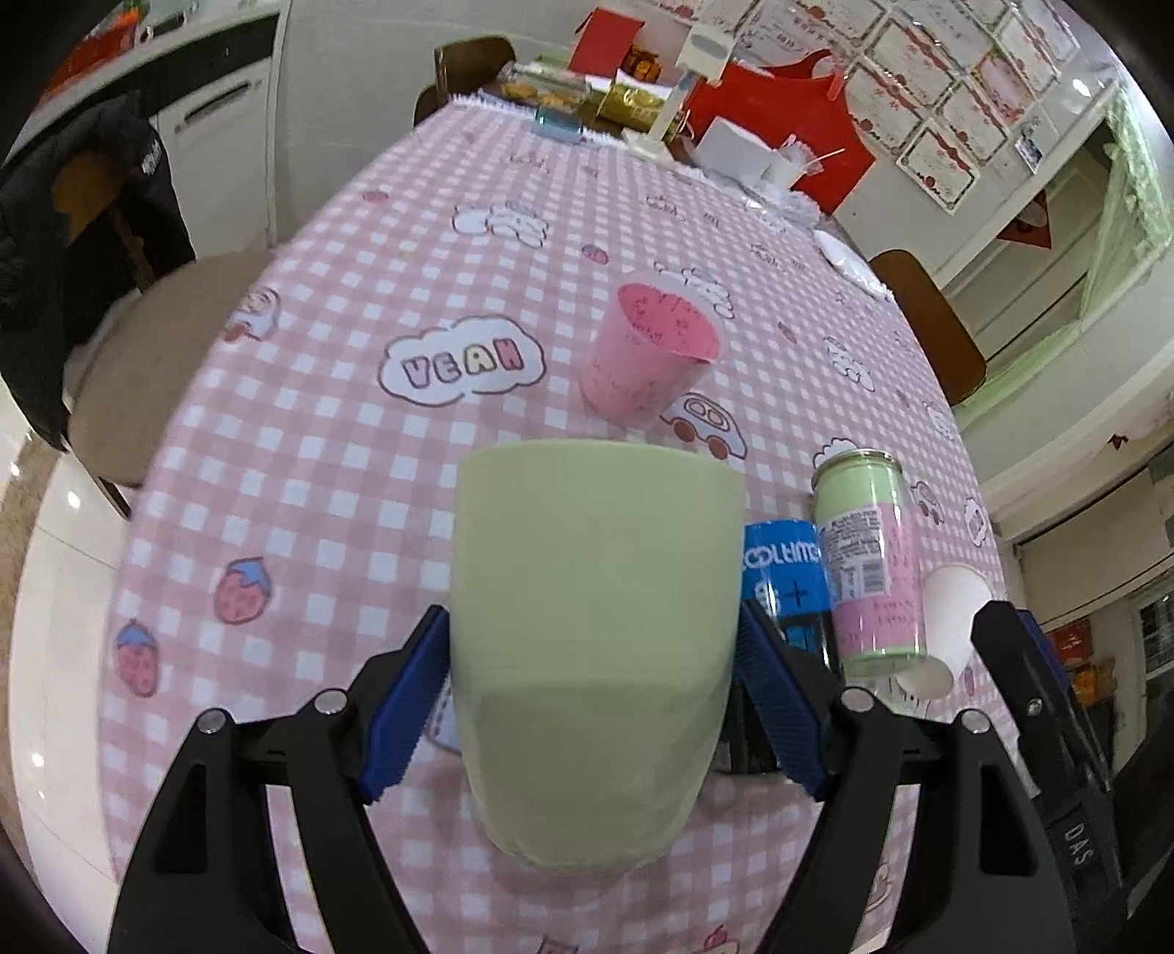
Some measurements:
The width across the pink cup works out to 2.2 in.
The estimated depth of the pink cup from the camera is 8.6 in.
